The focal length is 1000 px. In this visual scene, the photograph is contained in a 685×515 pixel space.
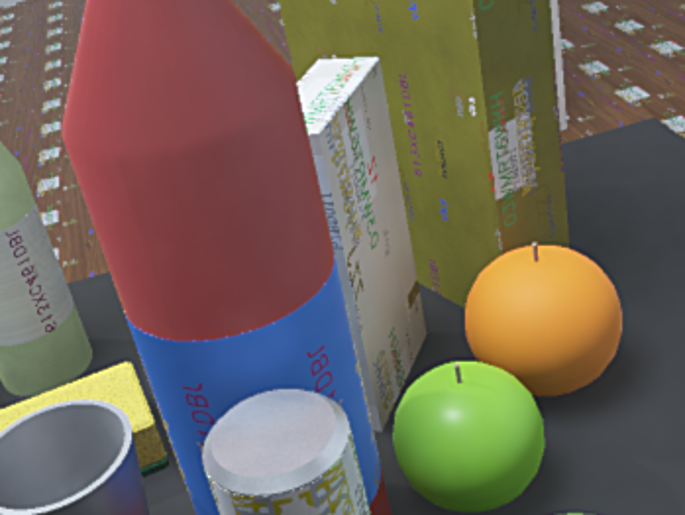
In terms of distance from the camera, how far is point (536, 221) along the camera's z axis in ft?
1.87

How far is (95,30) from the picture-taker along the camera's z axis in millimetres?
331

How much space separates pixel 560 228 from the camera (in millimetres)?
583

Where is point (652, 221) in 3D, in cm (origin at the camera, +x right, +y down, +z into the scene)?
(20.6, -2.4, 66.8)

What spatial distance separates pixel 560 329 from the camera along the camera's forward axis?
19.48 inches

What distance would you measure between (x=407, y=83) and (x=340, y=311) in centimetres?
20.4

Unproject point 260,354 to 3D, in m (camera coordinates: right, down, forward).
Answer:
(-0.031, 0.036, 0.373)

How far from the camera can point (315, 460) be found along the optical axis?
1.096ft

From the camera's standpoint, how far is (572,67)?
2.81 meters

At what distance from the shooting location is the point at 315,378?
39.1 centimetres

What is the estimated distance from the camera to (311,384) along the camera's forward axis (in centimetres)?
39.1

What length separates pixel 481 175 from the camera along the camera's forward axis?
54.4cm

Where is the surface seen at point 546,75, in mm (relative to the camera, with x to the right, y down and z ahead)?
(109, -97, 533)
